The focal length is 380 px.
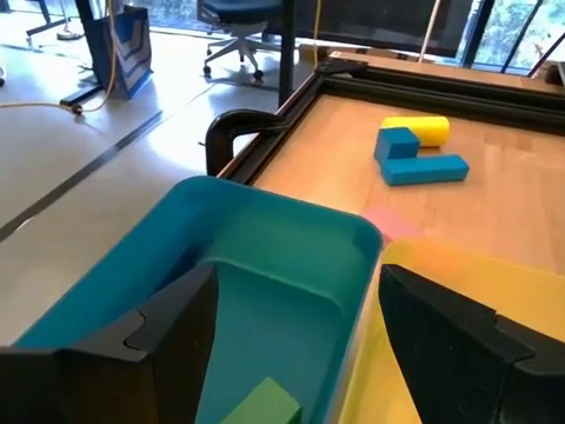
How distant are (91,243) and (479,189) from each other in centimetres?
144.4

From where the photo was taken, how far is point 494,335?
68 millimetres

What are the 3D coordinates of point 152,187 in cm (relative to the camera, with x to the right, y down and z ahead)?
(-60.6, -11.2, 173.3)

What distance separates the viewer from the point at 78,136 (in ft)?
6.84

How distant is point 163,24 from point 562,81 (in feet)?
10.87

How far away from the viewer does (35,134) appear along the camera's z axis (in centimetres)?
208.1

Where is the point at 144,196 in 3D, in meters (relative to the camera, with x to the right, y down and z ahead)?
(-0.628, -0.072, 1.685)

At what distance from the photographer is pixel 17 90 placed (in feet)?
8.30

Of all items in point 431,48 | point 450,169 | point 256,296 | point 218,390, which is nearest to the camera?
point 218,390

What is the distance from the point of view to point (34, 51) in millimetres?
3104

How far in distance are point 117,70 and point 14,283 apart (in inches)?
63.51

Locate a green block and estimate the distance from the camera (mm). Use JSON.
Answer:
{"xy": [263, 402], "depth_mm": 185}

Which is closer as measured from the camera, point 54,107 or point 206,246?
point 206,246

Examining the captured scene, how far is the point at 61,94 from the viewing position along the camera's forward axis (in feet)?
8.12

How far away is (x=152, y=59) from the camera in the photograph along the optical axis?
3.01 metres

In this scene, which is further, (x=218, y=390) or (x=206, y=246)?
(x=206, y=246)

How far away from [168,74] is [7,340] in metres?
2.20

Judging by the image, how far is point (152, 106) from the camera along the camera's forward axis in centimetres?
239.1
